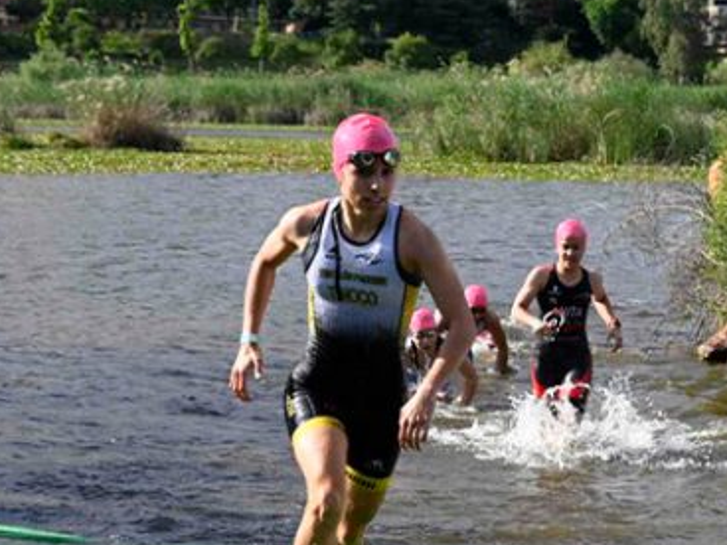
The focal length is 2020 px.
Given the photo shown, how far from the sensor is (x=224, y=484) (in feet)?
44.5

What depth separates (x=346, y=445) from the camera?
7.27 meters

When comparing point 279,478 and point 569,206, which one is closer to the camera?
point 279,478

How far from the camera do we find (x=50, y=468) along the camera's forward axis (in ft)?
45.6

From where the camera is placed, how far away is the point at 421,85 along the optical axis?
214 feet

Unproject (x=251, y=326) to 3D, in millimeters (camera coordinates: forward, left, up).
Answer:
(7683, 424, -206)

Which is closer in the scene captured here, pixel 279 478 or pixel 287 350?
pixel 279 478

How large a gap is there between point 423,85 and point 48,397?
1910 inches

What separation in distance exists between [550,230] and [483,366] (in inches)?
580

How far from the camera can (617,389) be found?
1859 centimetres

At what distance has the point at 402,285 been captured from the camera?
286 inches

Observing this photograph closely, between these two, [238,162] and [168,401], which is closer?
[168,401]

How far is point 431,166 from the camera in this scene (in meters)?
49.5

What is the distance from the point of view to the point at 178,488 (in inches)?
528

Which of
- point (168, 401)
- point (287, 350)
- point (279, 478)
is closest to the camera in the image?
point (279, 478)

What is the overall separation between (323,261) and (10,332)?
14.4 metres

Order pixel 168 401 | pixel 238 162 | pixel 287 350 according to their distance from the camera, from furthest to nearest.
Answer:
pixel 238 162
pixel 287 350
pixel 168 401

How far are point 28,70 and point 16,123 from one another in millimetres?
18580

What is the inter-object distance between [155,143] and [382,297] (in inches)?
1945

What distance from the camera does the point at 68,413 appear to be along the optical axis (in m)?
16.3

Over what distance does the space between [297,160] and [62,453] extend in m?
37.7

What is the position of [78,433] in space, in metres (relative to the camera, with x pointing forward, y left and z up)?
(15.38, 2.17, -1.23)

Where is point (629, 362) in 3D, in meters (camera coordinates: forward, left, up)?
(20.36, -2.68, -0.91)
